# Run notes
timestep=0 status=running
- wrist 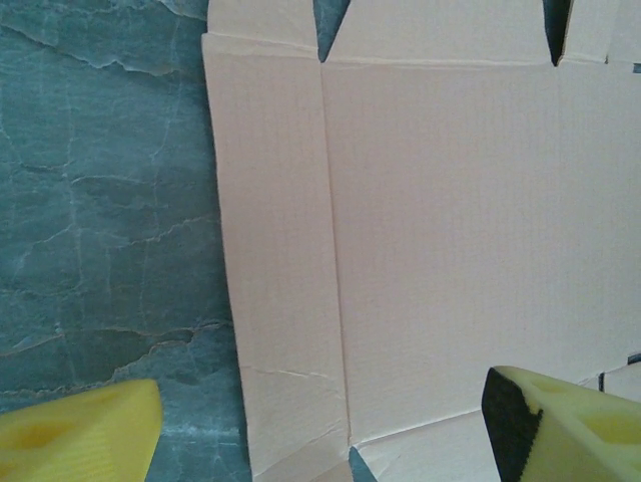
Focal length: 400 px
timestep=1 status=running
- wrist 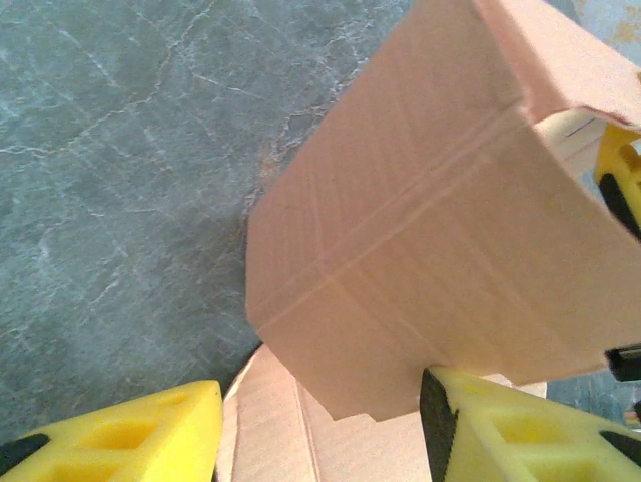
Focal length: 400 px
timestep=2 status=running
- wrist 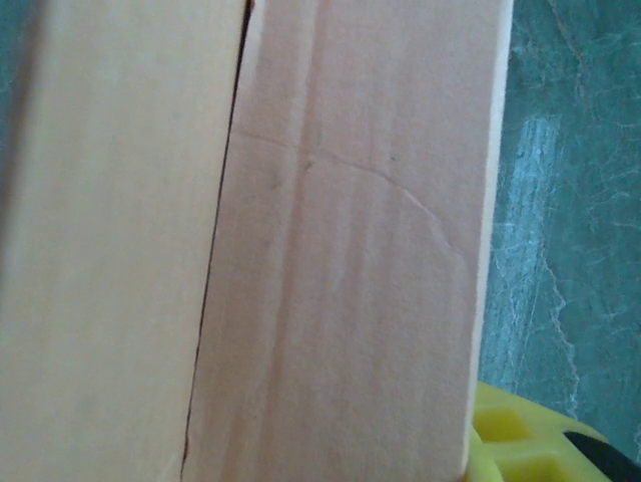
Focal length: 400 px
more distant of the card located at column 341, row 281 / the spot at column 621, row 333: the spot at column 621, row 333
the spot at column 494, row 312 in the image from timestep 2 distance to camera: 15.6 centimeters
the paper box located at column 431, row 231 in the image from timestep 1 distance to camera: 7.2 centimeters
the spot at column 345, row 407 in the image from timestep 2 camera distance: 5.2 centimeters
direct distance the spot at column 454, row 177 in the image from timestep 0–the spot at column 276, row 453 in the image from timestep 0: 12.4 centimeters
